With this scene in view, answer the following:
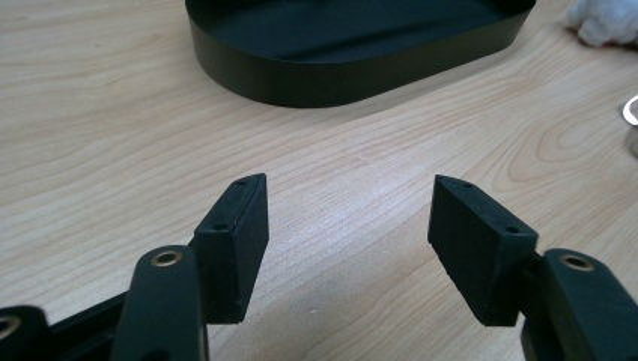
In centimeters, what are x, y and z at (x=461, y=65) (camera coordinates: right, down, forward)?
(10.8, -8.8, 24.8)

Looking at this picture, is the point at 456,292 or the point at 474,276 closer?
the point at 474,276

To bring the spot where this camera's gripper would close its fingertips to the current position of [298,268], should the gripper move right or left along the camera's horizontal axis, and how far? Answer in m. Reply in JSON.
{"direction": "left", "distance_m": 0.018}

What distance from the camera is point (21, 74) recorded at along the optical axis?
0.633ft

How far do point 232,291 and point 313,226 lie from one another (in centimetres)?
7.9

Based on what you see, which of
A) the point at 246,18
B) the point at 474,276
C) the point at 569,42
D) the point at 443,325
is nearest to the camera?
the point at 474,276

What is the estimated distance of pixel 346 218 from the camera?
15.2 centimetres

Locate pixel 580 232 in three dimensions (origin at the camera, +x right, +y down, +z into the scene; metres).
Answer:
(0.128, 0.025, 0.159)

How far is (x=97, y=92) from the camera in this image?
19.0 cm

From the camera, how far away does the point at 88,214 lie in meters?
0.141

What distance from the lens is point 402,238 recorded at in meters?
0.148

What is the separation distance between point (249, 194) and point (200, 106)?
0.419 ft

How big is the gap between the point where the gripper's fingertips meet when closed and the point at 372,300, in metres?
0.044

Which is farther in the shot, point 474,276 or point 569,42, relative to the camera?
point 569,42

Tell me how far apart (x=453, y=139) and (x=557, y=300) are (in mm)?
149

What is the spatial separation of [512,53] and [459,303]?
0.759ft

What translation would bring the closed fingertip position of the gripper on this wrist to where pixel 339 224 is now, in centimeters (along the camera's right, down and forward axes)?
(0.0, 1.3, 3.6)

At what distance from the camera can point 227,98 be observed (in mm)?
198

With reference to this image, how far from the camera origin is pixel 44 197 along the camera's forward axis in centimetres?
14.4

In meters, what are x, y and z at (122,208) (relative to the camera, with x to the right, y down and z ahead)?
(-0.087, 0.012, 0.144)

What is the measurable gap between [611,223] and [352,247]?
13.6 cm

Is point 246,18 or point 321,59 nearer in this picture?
point 321,59

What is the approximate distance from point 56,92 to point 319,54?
164 millimetres

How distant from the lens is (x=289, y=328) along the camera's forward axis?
120 mm

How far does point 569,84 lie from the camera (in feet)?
0.805

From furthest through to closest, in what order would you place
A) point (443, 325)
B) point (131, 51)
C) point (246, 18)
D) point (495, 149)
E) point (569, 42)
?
1. point (569, 42)
2. point (246, 18)
3. point (131, 51)
4. point (495, 149)
5. point (443, 325)

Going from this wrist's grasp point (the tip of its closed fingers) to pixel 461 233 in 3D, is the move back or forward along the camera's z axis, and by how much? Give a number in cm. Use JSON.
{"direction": "back", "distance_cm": 3.0}
